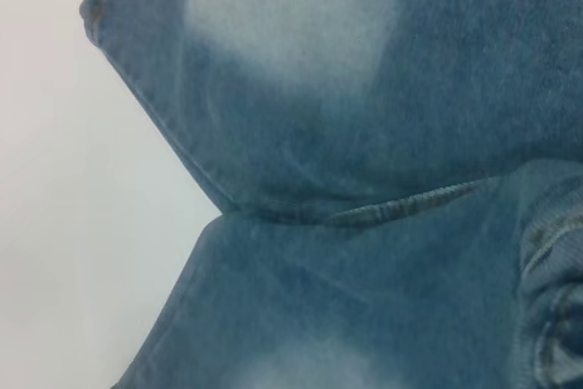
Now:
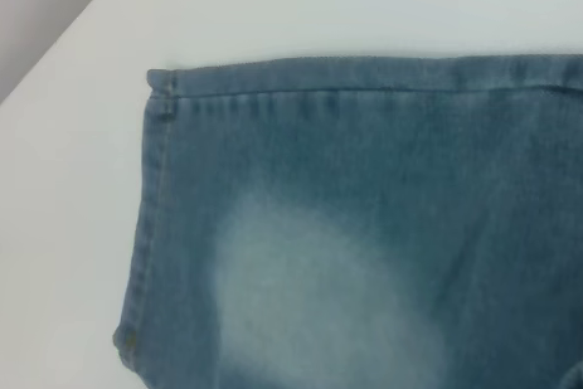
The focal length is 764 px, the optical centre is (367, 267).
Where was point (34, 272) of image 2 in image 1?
out of view
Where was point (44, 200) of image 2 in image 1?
out of view
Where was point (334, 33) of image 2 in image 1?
out of view
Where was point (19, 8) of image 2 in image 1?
out of view
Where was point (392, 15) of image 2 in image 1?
out of view
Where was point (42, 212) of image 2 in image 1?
out of view
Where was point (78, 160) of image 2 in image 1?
out of view
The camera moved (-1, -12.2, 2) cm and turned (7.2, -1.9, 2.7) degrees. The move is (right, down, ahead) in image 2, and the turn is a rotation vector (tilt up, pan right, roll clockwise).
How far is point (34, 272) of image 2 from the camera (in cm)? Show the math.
Match in image 1: out of view, so can't triangulate
Estimated depth ≈ 64.3 cm
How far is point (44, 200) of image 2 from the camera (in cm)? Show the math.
Match in image 1: out of view, so can't triangulate
Estimated depth ≈ 62.3 cm
